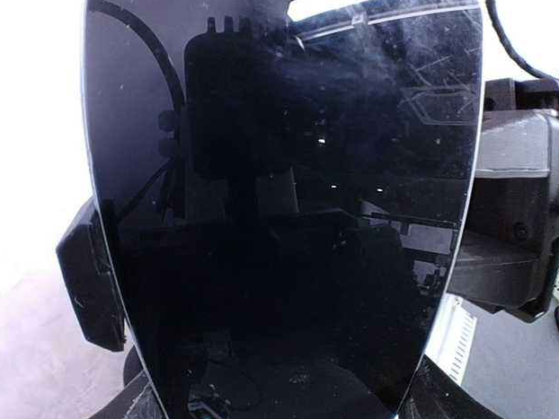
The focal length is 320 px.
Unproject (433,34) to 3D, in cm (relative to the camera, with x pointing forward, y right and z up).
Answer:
(4.5, 2.7, 3.1)

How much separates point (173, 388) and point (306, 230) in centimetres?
5.0

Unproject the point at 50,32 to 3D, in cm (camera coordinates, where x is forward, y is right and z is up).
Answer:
(39.7, -40.5, 31.3)

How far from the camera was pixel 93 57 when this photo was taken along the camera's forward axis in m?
0.04

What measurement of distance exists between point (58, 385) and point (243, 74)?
33.0 centimetres

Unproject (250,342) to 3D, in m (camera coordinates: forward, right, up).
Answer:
(0.061, -0.006, -0.027)

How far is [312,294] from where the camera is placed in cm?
6.0

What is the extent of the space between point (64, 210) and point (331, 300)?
41.8 cm

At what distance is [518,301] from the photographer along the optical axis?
0.328ft

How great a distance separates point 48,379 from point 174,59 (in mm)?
330

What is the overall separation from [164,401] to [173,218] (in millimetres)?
49

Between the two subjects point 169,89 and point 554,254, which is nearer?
point 169,89

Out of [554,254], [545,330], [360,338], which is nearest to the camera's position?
[360,338]

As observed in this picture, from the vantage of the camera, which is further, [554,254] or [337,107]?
[554,254]

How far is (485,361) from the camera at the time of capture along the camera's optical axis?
0.39 metres

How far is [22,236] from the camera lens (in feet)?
1.01

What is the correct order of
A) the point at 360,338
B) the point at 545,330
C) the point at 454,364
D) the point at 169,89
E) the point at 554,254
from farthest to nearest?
the point at 545,330 > the point at 454,364 > the point at 554,254 > the point at 360,338 > the point at 169,89

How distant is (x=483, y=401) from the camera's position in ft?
1.09

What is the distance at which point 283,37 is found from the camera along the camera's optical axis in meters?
0.04

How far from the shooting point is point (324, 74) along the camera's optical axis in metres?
0.05

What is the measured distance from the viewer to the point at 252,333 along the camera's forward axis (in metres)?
0.06

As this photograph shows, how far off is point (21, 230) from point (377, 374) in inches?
16.87

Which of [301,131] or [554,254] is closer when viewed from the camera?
[301,131]
